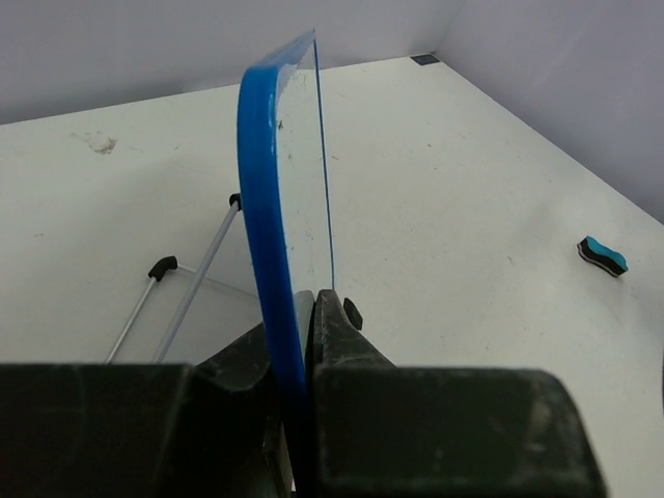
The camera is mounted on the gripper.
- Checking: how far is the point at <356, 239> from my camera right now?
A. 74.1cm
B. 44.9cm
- B
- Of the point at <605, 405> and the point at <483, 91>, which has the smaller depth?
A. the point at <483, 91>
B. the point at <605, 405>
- B
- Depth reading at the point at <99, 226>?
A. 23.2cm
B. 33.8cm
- B
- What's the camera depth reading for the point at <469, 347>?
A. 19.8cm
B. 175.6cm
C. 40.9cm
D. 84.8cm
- C
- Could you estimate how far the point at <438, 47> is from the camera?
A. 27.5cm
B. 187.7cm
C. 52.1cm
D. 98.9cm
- D
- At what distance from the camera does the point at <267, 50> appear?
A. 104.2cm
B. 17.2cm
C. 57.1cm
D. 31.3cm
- C
